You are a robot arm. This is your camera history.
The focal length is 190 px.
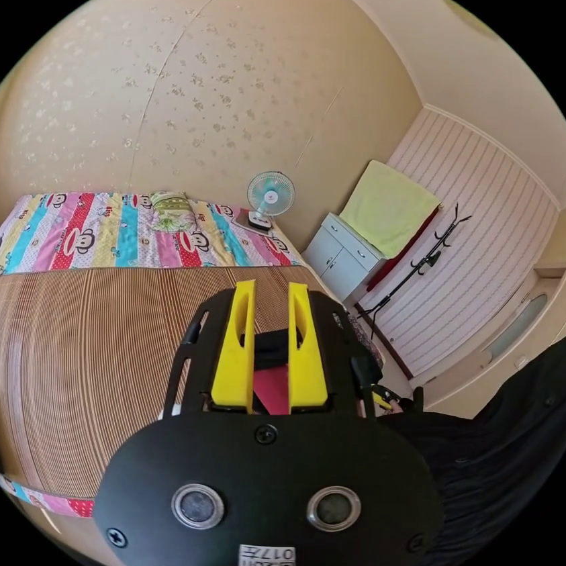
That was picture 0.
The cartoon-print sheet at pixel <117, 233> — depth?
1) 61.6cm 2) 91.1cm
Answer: 1
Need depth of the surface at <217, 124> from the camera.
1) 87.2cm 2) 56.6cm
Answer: 1
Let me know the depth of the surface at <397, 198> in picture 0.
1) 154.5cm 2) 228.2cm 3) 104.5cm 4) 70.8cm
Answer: 1
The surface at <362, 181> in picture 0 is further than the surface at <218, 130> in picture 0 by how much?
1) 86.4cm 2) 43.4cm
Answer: 1
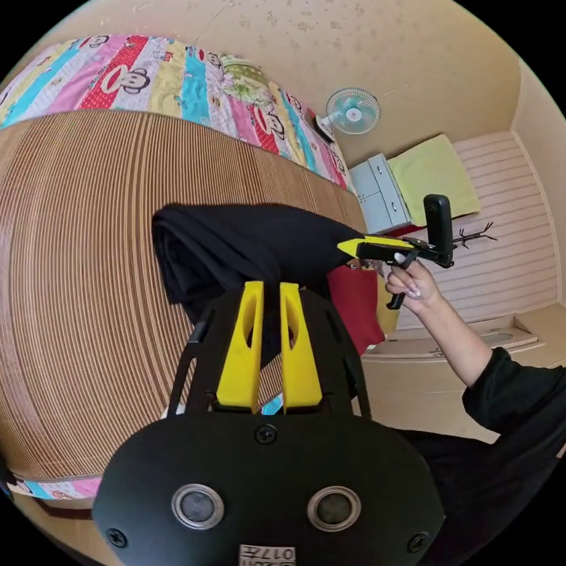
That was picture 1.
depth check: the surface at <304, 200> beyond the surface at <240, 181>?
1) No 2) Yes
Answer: 2
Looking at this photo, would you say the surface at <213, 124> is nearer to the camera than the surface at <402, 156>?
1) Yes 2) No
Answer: 1
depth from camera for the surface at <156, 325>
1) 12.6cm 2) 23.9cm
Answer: 2
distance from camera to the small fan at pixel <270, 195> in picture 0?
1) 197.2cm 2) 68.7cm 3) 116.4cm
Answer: 3
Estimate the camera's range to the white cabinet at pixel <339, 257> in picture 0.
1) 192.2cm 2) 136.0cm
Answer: 1
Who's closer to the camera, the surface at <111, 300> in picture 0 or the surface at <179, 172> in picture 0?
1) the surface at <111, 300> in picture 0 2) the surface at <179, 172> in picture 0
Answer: 1
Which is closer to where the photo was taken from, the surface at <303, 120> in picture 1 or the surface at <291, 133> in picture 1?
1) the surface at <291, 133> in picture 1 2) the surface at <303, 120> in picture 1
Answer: 1
